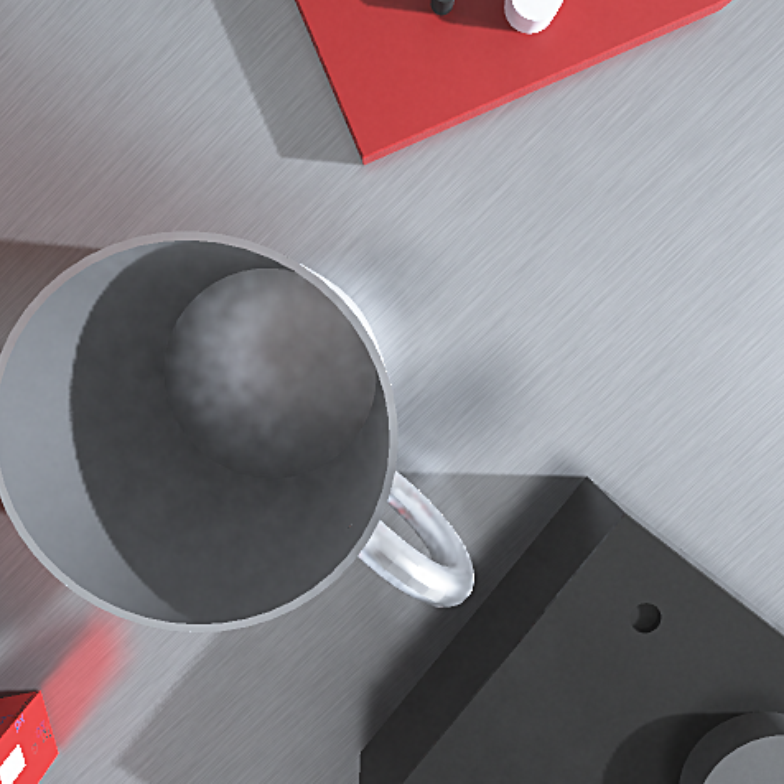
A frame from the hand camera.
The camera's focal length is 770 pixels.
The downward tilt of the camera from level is 82°.
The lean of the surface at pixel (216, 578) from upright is 2°.
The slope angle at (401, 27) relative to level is 0°.
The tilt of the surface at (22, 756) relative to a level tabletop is 90°.
